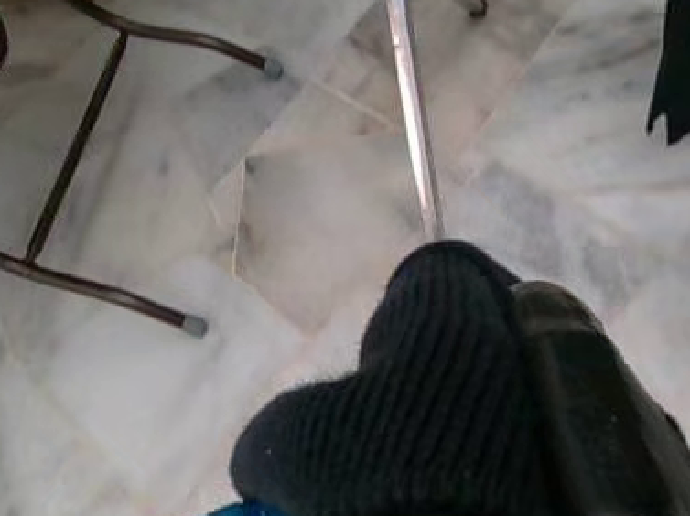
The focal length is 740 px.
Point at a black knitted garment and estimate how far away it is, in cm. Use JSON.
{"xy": [313, 454], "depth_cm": 6.5}
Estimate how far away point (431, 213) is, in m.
0.856
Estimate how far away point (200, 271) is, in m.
0.998
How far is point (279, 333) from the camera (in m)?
0.914
